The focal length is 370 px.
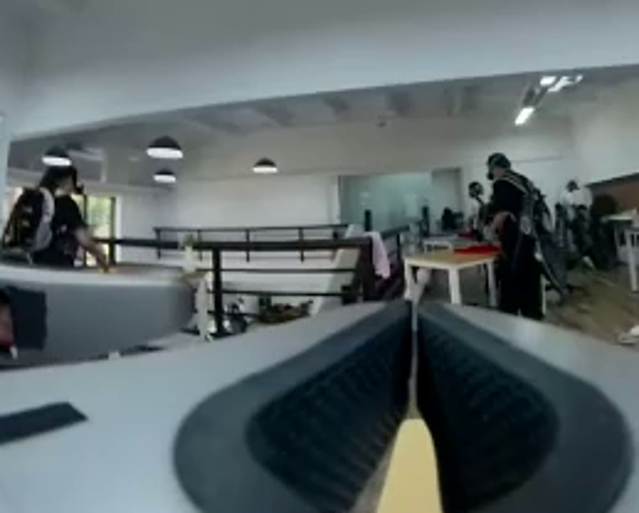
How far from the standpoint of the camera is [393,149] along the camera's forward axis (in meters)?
5.861

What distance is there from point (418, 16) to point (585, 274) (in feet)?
15.786

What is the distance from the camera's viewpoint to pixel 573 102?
482.6 centimetres

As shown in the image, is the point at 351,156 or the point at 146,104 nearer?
the point at 146,104

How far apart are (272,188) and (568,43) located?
5182 millimetres

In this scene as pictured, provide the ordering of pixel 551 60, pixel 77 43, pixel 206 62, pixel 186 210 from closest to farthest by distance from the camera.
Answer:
pixel 551 60, pixel 206 62, pixel 77 43, pixel 186 210

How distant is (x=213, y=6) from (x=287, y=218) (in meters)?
3.790

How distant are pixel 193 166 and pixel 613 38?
22.434 ft

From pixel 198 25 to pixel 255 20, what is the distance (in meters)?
0.662

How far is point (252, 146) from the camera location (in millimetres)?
6540

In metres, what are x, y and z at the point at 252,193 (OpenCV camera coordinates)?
(-1.178, -1.052, 6.634)

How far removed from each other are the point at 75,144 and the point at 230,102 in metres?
5.088

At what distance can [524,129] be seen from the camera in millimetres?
5208

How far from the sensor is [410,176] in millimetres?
5974

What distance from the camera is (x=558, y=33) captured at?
2181mm

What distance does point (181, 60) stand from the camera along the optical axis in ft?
11.047

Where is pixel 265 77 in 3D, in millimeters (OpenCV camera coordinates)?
(-540, -1521, 3070)

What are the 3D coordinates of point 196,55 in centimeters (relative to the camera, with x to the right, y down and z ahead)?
(-129.8, -184.1, 330.2)

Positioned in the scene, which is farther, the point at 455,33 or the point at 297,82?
the point at 297,82

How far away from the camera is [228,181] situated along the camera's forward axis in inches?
265.83

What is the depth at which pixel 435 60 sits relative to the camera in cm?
256.0

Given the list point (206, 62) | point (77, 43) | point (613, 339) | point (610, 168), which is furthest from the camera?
point (610, 168)

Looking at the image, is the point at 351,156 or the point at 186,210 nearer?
the point at 351,156
